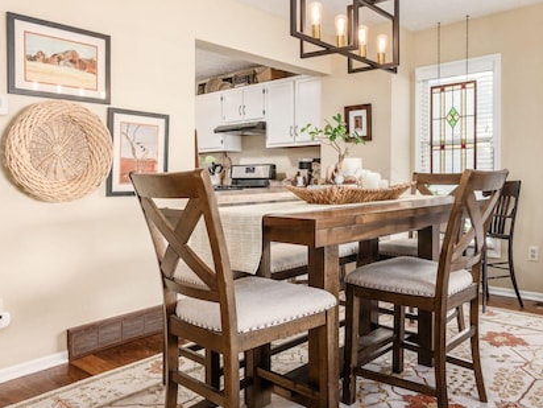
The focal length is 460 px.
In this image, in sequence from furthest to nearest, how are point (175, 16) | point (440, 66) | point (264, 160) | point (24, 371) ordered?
point (264, 160), point (440, 66), point (175, 16), point (24, 371)

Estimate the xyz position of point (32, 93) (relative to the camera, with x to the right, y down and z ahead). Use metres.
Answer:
(-1.32, -0.62, 2.64)

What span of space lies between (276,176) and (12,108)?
3.43 meters

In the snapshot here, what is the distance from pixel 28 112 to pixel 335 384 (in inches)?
83.8

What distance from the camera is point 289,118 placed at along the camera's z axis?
511 centimetres

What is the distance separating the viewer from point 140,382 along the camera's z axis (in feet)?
8.06

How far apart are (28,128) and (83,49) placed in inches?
23.8

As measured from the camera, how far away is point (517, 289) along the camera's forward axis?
3489mm

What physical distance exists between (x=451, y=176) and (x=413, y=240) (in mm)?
597

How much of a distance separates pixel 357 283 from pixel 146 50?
2.18 m

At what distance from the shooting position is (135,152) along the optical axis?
10.2ft

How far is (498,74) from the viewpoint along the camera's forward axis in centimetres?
380

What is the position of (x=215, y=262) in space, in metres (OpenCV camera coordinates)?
(-0.16, 0.17, 1.39)

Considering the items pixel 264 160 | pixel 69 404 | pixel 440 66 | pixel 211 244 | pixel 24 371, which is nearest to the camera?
pixel 211 244

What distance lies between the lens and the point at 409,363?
98.5 inches

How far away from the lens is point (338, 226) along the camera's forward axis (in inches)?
61.5

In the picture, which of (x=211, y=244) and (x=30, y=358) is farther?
(x=30, y=358)

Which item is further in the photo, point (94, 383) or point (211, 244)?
point (94, 383)

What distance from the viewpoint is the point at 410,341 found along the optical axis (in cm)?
254

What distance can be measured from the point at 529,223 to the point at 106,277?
10.9 ft

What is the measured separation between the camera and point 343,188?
1.96m

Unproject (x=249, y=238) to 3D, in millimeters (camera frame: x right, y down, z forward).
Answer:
(-72, 118, 1630)

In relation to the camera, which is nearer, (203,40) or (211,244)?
(211,244)
